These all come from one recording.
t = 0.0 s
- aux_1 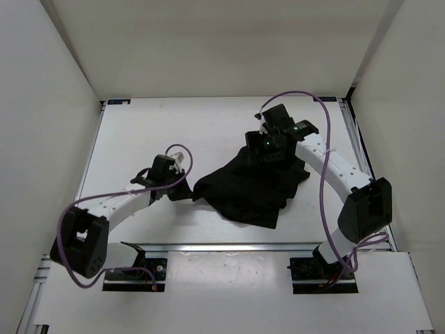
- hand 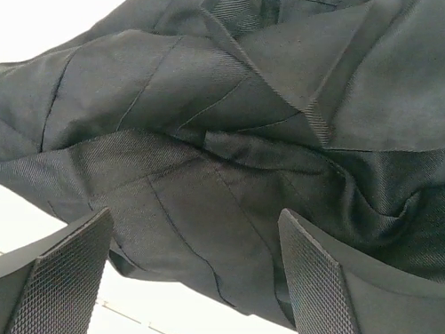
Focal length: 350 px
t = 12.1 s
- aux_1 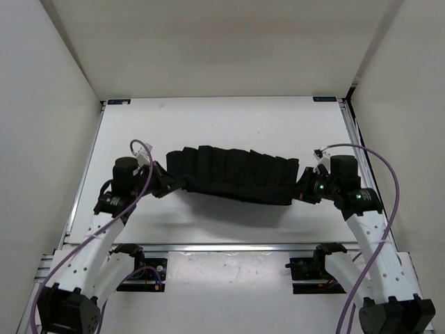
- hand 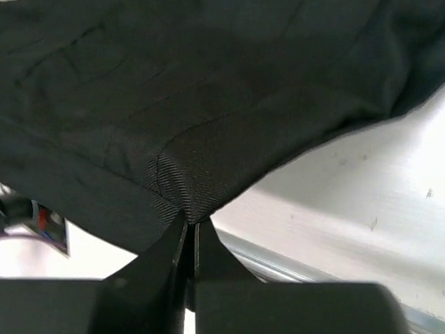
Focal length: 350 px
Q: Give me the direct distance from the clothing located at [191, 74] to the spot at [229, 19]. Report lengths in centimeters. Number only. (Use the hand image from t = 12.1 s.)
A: 7.2
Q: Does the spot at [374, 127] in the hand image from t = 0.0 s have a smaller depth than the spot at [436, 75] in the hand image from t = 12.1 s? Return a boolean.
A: True
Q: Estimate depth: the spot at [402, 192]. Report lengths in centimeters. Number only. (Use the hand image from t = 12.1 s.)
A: 25.3
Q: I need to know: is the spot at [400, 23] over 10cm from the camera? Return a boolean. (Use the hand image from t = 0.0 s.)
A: True
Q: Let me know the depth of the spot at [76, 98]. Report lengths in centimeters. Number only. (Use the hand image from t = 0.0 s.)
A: 19.9
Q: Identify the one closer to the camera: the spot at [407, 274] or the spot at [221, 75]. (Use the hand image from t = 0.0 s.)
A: spot at [407, 274]
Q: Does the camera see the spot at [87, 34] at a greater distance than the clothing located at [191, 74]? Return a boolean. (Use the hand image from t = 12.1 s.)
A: True
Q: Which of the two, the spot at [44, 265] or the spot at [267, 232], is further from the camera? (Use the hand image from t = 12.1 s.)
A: spot at [44, 265]
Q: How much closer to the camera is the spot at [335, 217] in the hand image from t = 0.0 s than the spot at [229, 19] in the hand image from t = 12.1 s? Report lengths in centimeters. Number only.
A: 10.2
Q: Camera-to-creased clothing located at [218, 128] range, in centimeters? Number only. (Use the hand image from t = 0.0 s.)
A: 20.1
